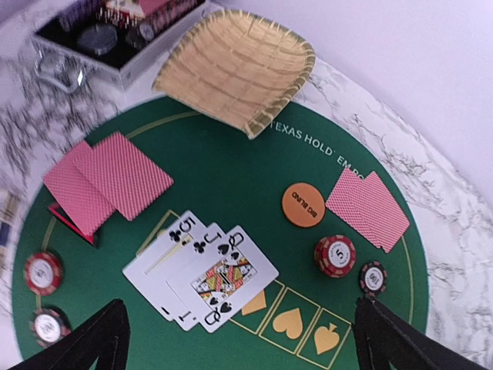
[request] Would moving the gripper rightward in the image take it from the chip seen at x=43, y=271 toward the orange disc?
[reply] yes
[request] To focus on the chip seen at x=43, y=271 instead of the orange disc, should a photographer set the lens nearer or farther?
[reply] nearer
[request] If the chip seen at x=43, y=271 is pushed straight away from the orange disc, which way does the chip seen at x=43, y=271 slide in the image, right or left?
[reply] left
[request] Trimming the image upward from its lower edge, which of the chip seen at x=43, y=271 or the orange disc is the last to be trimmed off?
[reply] the orange disc
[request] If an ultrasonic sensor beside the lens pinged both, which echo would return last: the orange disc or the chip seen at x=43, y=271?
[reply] the orange disc
